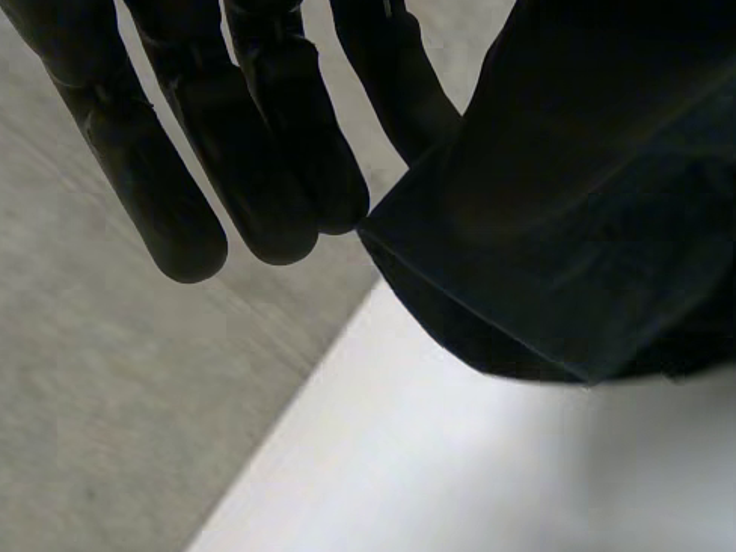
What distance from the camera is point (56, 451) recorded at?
0.49 meters

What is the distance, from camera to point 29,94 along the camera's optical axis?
511 millimetres

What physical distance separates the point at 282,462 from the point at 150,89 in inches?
14.58

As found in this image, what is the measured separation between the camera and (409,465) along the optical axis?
0.36 m

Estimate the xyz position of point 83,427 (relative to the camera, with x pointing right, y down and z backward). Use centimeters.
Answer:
(-24.7, 13.2, -50.6)

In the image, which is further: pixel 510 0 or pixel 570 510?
pixel 510 0

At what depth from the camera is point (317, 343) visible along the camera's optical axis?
2.032 feet

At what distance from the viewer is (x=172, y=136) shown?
56.9 centimetres

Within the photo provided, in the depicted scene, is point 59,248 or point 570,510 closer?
point 570,510

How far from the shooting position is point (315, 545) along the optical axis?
0.38 m

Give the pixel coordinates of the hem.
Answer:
(543, 266)

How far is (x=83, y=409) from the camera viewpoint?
0.51 metres

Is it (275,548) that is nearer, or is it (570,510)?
(570,510)

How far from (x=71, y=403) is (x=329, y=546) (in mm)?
277

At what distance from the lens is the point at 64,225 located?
0.51 meters

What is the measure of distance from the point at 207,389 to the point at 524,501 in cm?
36.3

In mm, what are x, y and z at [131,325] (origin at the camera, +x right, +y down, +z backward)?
(-216, 45, -533)

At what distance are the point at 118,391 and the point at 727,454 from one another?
46.8cm
